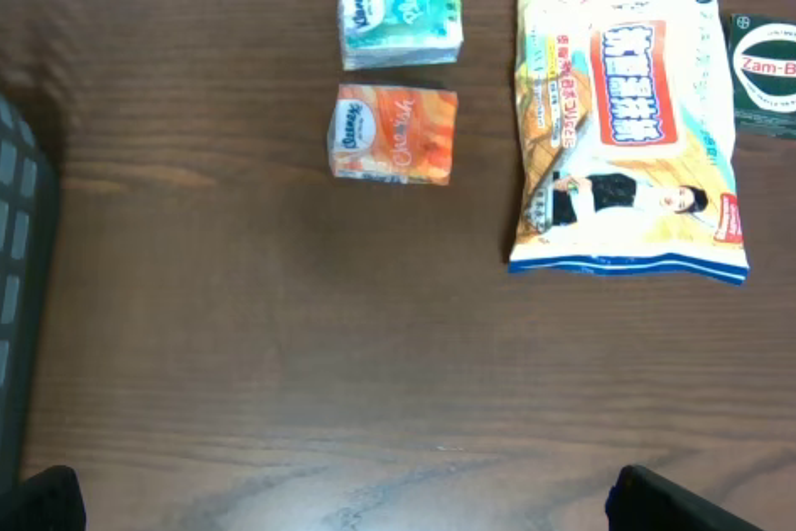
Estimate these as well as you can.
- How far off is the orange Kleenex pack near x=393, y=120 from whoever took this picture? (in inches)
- 12.8 in
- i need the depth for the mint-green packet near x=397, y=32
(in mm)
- 329 mm
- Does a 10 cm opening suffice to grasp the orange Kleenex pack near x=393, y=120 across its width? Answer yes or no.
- yes
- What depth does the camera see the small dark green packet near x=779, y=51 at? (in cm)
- 32.2 cm
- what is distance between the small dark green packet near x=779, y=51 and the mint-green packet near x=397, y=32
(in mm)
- 227 mm
